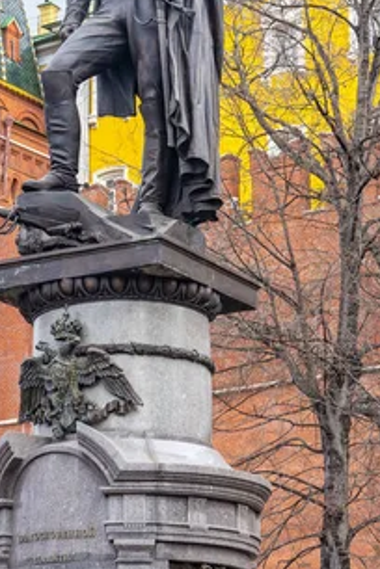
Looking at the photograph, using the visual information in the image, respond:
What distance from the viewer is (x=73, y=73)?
8.02 metres

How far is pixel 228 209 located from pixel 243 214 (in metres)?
1.63

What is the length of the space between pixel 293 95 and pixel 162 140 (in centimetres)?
1193

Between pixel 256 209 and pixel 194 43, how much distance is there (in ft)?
45.7

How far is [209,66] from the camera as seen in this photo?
26.6 feet

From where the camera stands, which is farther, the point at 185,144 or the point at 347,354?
the point at 347,354

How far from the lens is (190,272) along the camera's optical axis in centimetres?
750

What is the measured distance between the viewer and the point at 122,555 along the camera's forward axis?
6.88 metres

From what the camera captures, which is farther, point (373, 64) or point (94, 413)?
point (373, 64)

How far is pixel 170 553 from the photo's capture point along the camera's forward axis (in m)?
6.97

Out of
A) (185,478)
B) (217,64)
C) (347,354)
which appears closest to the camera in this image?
(185,478)

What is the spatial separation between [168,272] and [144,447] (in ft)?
2.68

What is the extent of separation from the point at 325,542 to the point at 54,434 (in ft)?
27.4

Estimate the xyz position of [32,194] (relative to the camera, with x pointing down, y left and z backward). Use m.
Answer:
(-0.45, 0.78, -7.93)

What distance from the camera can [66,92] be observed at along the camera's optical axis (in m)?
8.04

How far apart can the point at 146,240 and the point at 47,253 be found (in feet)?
1.76

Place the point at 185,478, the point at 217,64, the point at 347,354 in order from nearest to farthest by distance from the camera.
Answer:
1. the point at 185,478
2. the point at 217,64
3. the point at 347,354

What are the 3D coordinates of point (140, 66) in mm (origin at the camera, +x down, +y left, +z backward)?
(-1095, 246, -7971)

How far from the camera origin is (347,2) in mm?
17617

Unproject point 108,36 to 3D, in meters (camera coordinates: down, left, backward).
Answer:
(-1.26, 0.41, -8.08)

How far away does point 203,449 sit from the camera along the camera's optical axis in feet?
24.4

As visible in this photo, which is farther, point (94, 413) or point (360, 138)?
point (360, 138)

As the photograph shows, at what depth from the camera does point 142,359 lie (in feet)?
24.2
